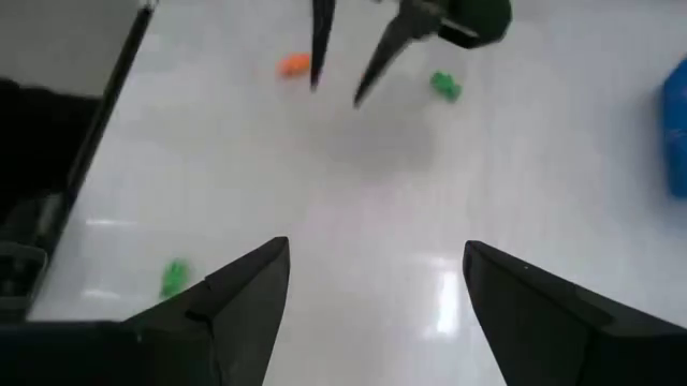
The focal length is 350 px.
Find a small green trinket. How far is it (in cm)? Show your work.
Position in the image: (442, 82)
Opposite edges: (434, 74), (458, 97)
Size in the image = √((458 - 434)² + (97 - 74)²) = 33 px
Physical size ≈ 3.3 cm
Distance = focal length · physical size / size in the image = 350 · 3.3 / 33 = 35.0 cm
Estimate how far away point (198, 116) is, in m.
0.352
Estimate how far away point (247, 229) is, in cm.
32.0
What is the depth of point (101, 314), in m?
0.296
